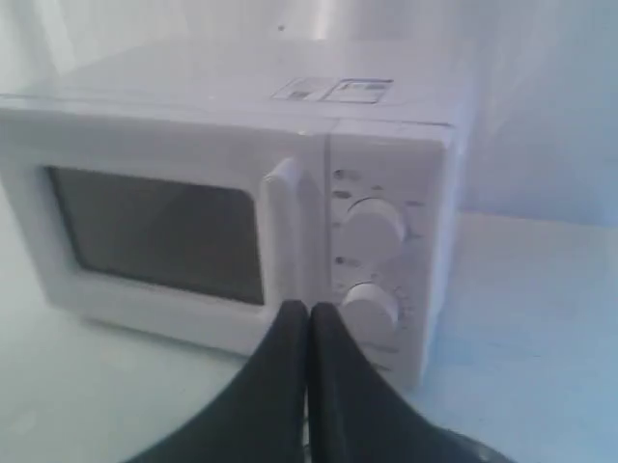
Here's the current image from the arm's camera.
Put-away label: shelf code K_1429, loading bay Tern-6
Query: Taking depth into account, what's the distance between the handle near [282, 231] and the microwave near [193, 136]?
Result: Approx. 10.1 centimetres
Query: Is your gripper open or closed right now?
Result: Closed
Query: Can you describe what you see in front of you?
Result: A white microwave with a dark window, a vertical handle and two round knobs sits on a pale surface, with your dark gripper in the foreground.
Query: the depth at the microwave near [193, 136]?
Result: Approx. 35.8 centimetres
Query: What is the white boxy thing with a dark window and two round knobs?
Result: A microwave
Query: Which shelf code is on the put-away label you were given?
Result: K_1429
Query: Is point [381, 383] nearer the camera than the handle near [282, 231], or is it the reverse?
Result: Point [381, 383]
